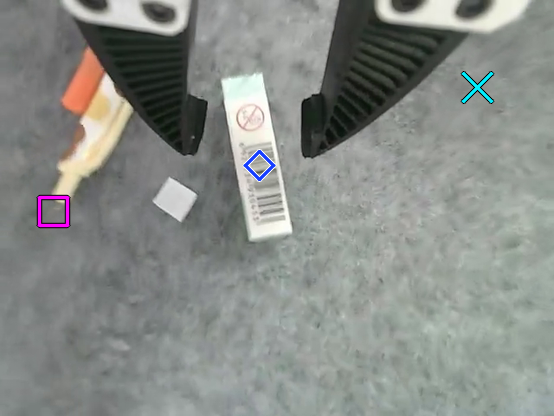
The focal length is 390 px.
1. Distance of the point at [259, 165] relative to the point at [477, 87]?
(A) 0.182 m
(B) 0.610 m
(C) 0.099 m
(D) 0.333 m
(C) 0.099 m
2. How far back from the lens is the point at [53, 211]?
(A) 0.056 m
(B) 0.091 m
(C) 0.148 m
(C) 0.148 m
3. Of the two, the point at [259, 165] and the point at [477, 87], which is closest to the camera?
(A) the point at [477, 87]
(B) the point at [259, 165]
(B) the point at [259, 165]
